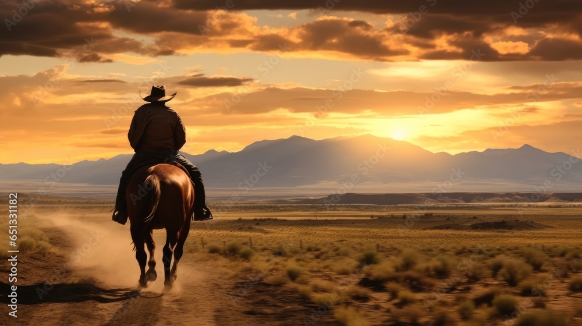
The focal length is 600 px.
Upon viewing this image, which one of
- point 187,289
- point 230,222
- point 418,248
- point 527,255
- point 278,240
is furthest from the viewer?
point 230,222

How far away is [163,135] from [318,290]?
5.23 metres

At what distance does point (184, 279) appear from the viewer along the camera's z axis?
15180 millimetres

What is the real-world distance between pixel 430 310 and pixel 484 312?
108 cm

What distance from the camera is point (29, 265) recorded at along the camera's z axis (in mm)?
16703

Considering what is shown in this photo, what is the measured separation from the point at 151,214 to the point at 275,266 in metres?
8.01

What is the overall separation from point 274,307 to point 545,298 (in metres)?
6.64

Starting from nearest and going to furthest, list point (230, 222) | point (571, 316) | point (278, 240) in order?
point (571, 316) < point (278, 240) < point (230, 222)

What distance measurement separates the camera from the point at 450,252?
30.5m

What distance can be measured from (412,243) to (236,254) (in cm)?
2426

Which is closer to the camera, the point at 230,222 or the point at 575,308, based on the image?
the point at 575,308

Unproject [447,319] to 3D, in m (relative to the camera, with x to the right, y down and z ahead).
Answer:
(2.94, 2.93, 11.27)

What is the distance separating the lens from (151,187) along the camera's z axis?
1230cm

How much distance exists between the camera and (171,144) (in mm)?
14398

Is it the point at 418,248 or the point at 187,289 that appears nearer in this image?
the point at 187,289

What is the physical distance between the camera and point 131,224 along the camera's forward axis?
496 inches

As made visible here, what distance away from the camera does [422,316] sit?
11.6 m

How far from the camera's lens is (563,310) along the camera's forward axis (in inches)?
496

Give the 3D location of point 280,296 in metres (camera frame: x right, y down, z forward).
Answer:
(-0.23, 3.01, 13.55)

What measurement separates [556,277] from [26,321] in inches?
579

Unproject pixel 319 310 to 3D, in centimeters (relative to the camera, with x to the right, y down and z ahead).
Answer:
(57, 292, 1192)

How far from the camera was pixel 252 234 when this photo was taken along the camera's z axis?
51.8 meters

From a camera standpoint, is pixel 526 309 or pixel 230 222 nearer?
pixel 526 309
